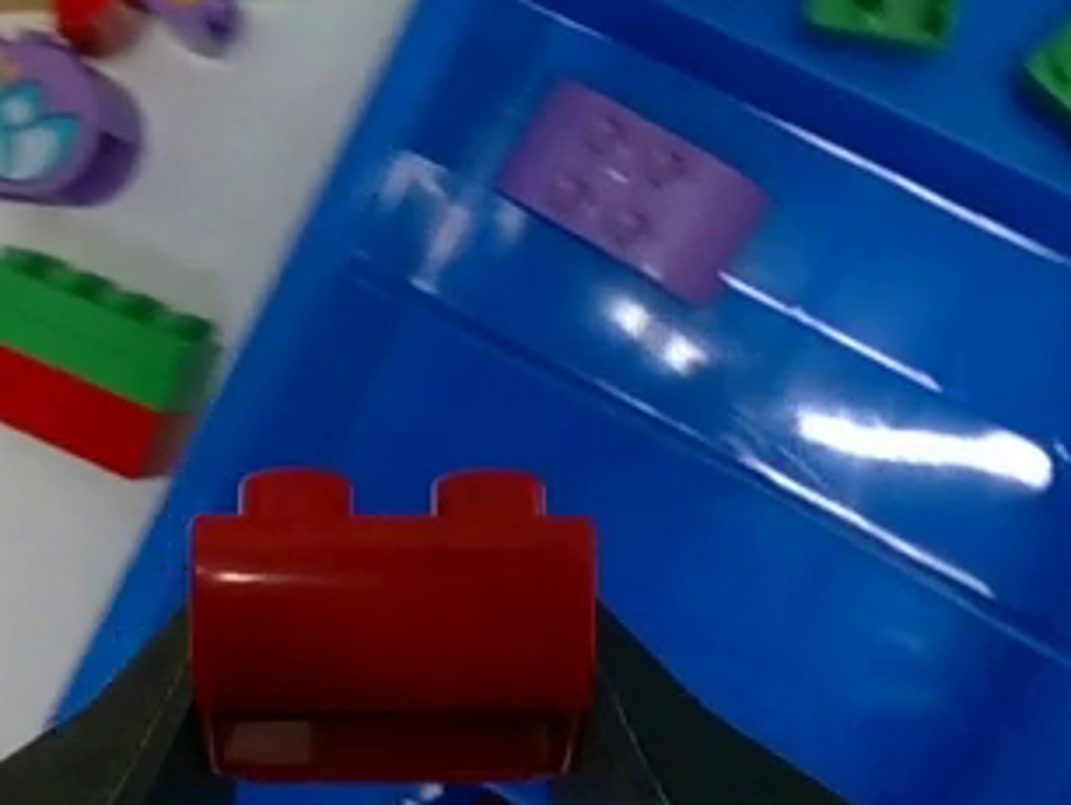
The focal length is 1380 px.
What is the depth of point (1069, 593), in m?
0.32
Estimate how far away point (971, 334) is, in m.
0.33
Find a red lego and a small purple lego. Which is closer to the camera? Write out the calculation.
Red lego: at (418, 645), depth ≈ 10.9 cm
Small purple lego: at (589, 166), depth ≈ 32.7 cm
Compare the depths: 10.9 < 32.7
Closer: red lego
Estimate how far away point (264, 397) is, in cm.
28.5
